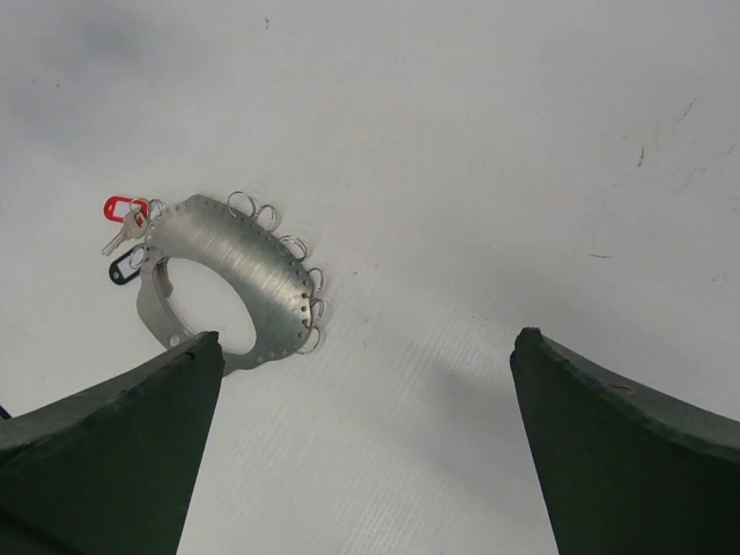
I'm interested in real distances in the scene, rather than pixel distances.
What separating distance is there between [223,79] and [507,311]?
31.2cm

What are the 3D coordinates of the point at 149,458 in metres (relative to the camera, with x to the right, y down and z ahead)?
(-0.045, 0.037, 0.100)

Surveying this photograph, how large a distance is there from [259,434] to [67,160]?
0.331 m

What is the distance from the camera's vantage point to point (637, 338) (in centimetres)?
29.4

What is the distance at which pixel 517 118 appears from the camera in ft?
1.134

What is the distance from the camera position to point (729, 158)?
0.299m

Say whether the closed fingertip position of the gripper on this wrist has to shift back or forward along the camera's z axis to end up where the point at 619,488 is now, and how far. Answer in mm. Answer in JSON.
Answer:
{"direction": "back", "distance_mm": 63}

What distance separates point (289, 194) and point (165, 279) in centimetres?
12.7

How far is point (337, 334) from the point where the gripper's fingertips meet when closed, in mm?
208

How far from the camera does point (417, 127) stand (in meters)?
0.368

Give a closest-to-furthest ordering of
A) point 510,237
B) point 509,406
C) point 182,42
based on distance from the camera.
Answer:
point 509,406 < point 510,237 < point 182,42

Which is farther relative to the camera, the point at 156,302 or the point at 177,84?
the point at 177,84

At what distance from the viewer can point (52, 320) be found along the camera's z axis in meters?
0.442

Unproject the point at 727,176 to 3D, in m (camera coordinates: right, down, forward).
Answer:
(0.215, -0.061, 0.298)

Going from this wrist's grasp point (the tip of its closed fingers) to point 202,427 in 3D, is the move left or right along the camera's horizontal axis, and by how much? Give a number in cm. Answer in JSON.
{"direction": "left", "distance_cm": 4.3}

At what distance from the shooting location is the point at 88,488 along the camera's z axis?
0.079m

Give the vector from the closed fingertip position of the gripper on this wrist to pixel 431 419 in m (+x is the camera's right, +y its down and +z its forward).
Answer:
(0.041, 0.073, 0.173)

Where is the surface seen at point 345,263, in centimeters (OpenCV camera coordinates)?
(-1.8, -1.0, 36.4)

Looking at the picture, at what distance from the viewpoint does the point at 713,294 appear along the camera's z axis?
0.941 ft

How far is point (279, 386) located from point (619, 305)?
23.3cm

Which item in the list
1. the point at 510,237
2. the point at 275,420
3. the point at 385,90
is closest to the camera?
the point at 510,237

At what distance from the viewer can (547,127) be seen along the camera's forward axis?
338 millimetres

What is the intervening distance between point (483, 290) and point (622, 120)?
14.3 centimetres

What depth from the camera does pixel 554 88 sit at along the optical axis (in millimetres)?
342

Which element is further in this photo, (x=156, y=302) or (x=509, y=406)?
(x=156, y=302)

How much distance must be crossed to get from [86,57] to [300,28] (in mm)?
238
